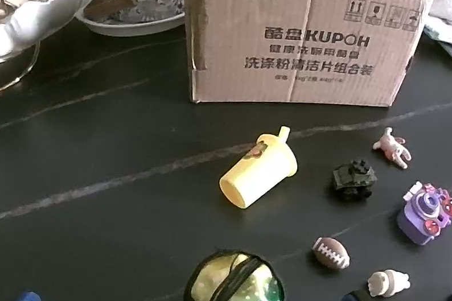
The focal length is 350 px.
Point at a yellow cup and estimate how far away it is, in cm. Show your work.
Pixel: (258, 176)
Endpoints: (222, 193), (289, 146)
Apparent span = sqrt((289 - 222)^2 + (193 - 146)^2) = 82 px
Real span ≈ 6.5 cm
Depth = focal length * real span / apparent span = 350 * 6.5 / 82 = 27.7 cm
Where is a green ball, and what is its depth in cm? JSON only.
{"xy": [233, 299], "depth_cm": 18.6}
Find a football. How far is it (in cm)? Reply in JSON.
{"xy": [330, 253], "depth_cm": 24.0}
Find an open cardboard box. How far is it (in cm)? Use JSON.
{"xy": [300, 34], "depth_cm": 28.2}
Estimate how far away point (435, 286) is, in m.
0.23
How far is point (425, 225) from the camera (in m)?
0.25
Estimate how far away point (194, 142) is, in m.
0.33
